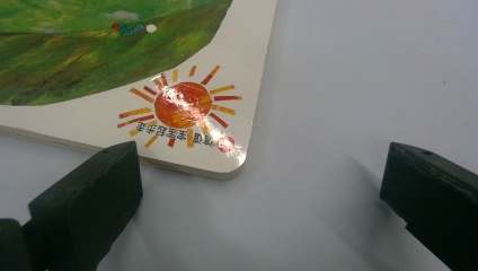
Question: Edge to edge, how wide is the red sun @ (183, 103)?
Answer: My estimate is 2.5 cm.

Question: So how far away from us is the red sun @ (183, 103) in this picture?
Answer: About 10.8 cm from the camera.

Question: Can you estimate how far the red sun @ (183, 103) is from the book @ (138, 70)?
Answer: ~3.1 cm

